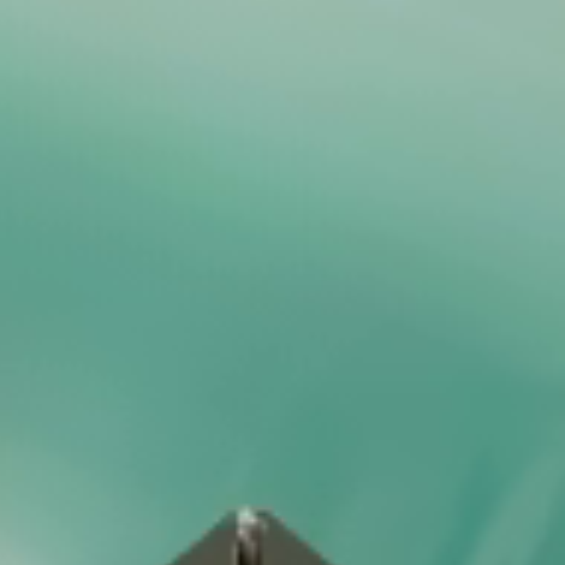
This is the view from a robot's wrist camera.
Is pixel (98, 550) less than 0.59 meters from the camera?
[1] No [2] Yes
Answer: [2] Yes
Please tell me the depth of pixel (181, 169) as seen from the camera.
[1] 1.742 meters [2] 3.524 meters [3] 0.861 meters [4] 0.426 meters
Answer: [4] 0.426 meters
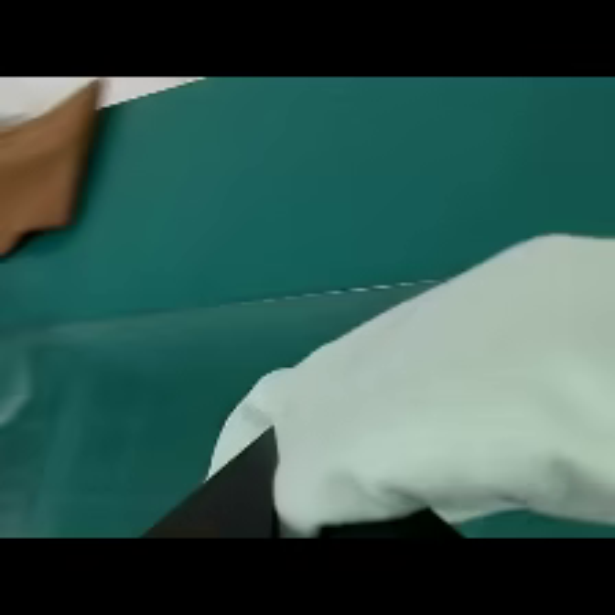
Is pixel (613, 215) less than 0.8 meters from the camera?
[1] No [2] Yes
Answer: [2] Yes
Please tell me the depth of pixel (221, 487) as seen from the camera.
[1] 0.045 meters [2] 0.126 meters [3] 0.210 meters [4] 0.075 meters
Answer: [2] 0.126 meters
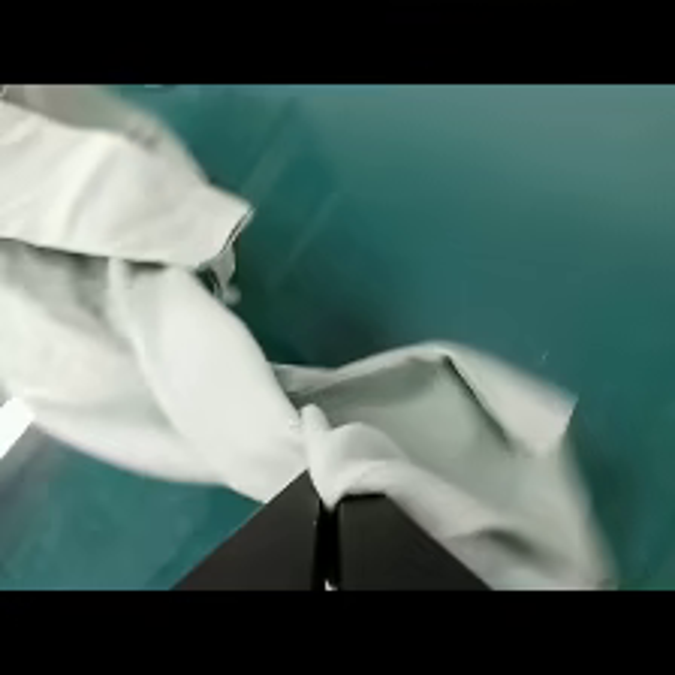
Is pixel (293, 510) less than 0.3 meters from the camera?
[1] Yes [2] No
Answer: [1] Yes
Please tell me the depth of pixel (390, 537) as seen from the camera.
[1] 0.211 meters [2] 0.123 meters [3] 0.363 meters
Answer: [2] 0.123 meters
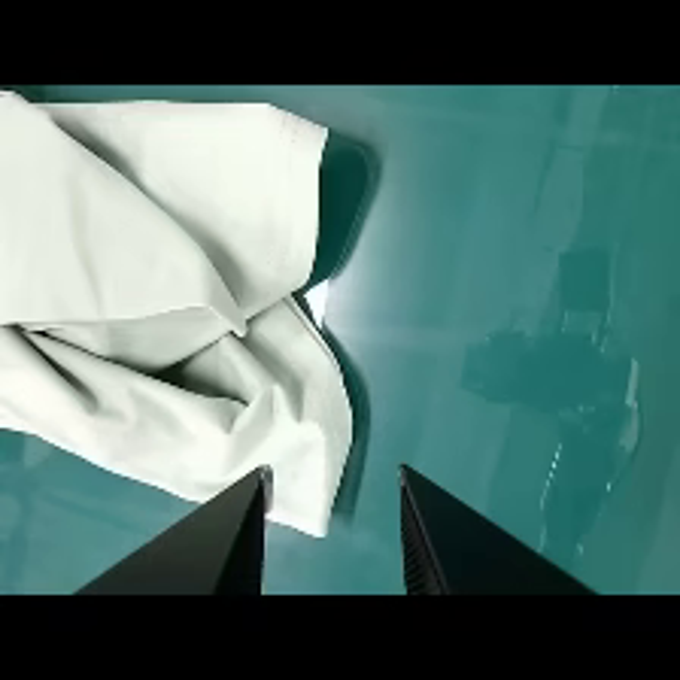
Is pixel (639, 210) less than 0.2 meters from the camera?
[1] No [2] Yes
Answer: [1] No
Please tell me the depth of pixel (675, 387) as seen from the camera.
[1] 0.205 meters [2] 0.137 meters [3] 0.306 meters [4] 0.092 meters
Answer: [3] 0.306 meters
